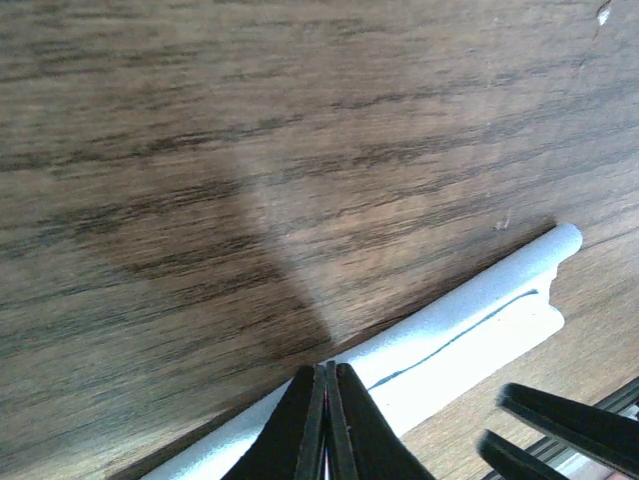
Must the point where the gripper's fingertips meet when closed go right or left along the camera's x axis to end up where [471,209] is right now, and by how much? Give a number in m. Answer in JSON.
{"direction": "right", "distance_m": 0.034}

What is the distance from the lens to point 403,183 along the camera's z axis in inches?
3.04

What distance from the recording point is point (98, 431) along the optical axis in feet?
0.242

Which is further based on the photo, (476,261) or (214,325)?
(476,261)

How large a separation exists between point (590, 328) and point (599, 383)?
10.5 cm

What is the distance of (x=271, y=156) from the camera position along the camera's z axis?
0.061 metres

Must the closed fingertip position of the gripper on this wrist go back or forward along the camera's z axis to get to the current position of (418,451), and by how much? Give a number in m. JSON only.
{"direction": "forward", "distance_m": 0.067}

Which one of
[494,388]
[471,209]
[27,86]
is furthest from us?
[494,388]

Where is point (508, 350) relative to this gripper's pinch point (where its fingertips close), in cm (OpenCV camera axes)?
(6.0, 0.0, 3.2)

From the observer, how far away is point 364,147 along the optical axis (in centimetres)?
6.8

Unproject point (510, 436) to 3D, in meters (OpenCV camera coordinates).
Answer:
(0.106, 0.109, 0.218)

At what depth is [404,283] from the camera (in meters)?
0.095

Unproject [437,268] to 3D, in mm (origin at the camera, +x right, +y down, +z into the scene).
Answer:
(29, 6, 98)

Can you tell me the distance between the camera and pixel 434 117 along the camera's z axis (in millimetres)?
72

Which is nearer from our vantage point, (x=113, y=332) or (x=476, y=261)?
(x=113, y=332)

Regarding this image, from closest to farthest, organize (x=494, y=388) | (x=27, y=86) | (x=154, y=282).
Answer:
(x=27, y=86), (x=154, y=282), (x=494, y=388)

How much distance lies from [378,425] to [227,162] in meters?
0.047

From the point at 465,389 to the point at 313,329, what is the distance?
0.072m

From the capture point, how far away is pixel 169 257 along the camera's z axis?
0.062 meters

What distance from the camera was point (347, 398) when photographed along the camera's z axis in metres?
0.072

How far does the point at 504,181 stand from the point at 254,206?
62mm

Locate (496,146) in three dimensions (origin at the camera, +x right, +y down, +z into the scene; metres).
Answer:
(0.038, -0.021, 0.084)

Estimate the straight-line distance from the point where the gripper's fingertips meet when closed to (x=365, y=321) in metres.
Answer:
0.018

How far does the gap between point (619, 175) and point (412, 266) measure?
3.06 inches

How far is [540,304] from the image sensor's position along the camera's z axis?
12.4 cm

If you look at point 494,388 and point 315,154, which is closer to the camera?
point 315,154

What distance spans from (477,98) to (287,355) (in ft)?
0.218
